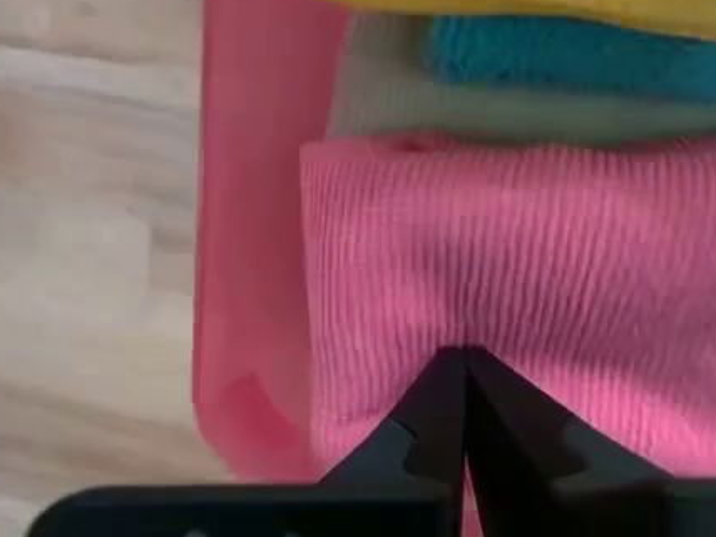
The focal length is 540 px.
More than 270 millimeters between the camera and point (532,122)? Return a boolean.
false
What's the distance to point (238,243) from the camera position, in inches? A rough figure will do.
7 inches
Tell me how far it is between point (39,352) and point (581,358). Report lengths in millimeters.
198 millimeters
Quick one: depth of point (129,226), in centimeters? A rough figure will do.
19 centimeters
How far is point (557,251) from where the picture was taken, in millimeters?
107 millimeters
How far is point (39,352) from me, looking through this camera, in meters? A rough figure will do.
0.22 meters
